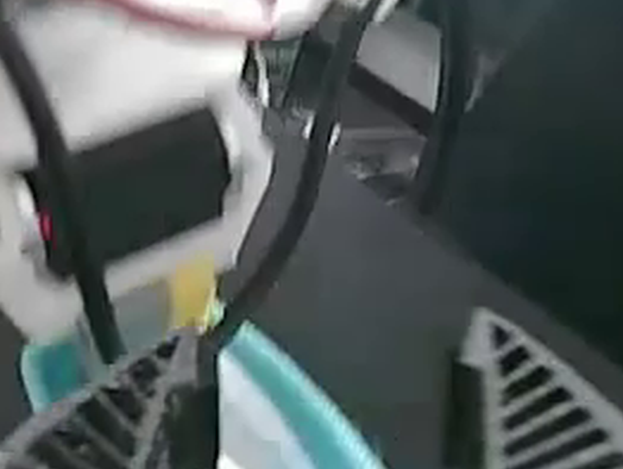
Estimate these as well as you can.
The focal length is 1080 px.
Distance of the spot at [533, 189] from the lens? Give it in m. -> around 0.786 meters
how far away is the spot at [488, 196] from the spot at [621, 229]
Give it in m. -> around 0.106 meters
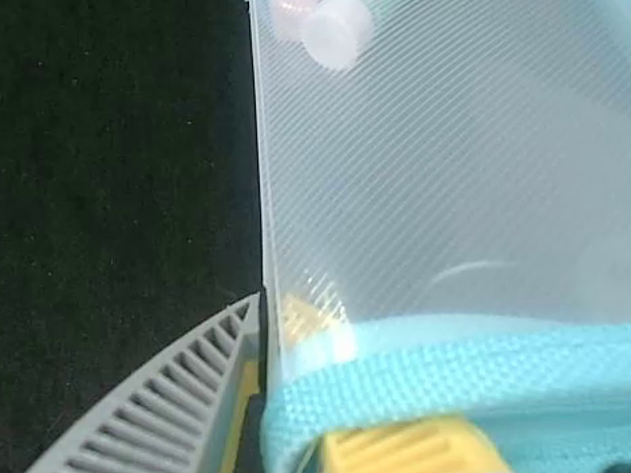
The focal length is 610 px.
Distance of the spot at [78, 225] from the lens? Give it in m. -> around 0.251 meters
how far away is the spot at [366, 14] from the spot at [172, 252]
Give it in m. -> around 0.121 meters
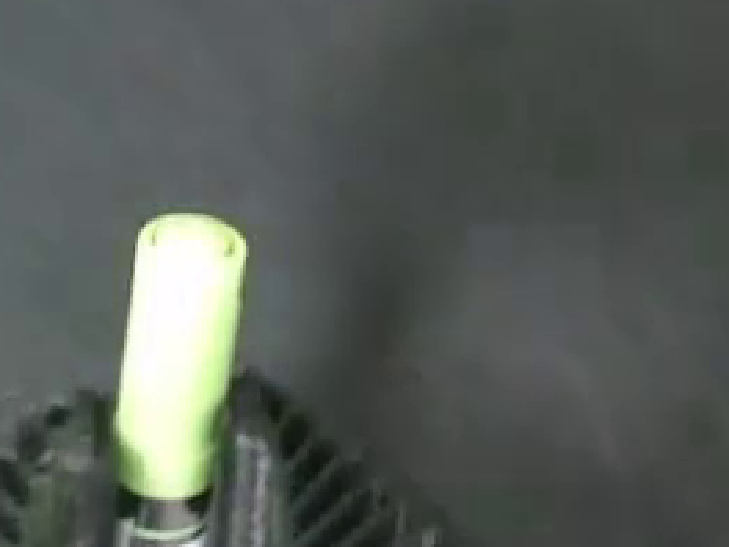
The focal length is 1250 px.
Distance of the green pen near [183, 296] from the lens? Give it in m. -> around 0.115 meters
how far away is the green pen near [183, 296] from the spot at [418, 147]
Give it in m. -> around 0.043 meters
